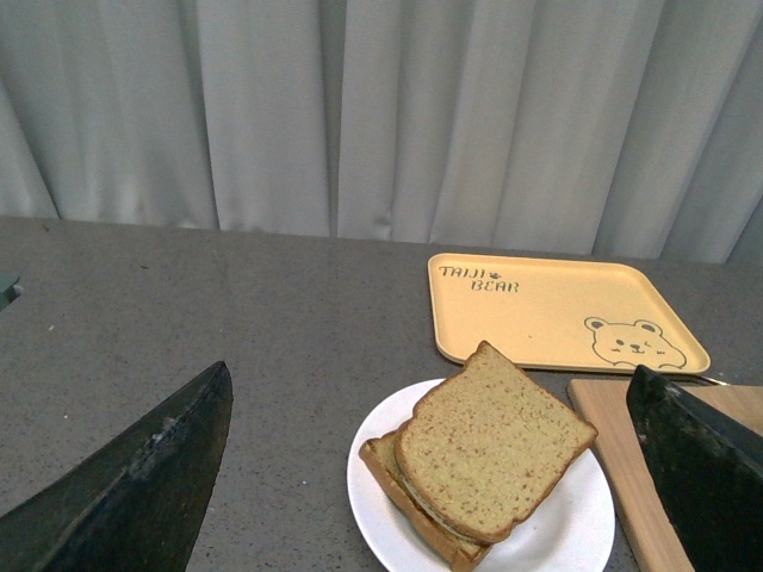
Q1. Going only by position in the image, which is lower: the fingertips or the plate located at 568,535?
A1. the plate located at 568,535

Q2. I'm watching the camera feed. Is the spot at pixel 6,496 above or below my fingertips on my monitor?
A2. below

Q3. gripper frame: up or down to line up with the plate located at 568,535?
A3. down

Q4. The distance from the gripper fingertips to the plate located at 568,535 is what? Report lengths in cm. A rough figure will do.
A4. 31 cm

